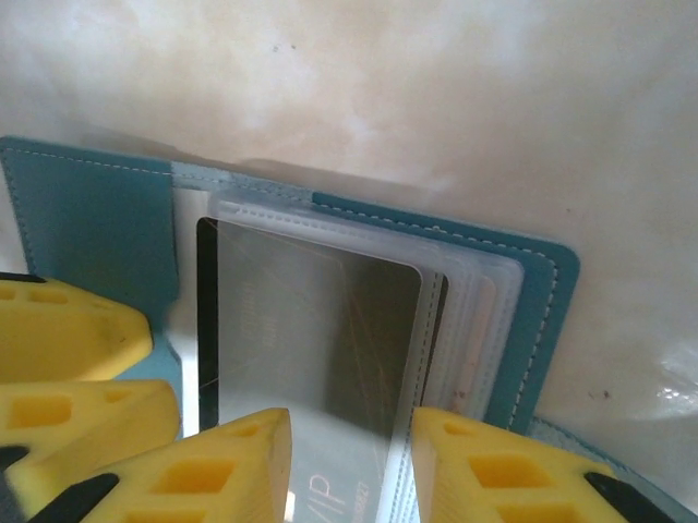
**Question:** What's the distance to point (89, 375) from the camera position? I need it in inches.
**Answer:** Approximately 5.1 inches

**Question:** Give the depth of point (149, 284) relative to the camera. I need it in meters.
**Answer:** Approximately 0.128 meters

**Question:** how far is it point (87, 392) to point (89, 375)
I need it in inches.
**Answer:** Approximately 1.8 inches

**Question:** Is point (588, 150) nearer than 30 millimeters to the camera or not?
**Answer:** No

